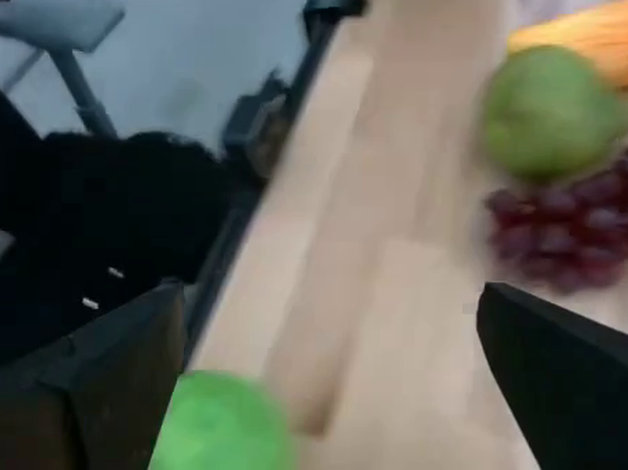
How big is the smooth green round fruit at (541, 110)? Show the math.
Real size ~ 8.0 cm
Opposite edges: (499, 69), (594, 163)
Apparent size = sqrt((594 - 499)**2 + (163 - 69)**2) = 134 px
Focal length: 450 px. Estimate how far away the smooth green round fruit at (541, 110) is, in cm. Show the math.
Depth = focal length * real size / apparent size = 450 * 8.0 / 134 = 26.9 cm
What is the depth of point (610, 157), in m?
0.282
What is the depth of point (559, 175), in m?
0.270
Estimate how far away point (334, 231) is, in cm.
30.7
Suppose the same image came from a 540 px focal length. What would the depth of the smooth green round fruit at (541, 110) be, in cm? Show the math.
Depth = focal length * real size / apparent size = 540 * 8.0 / 134 = 32.2 cm
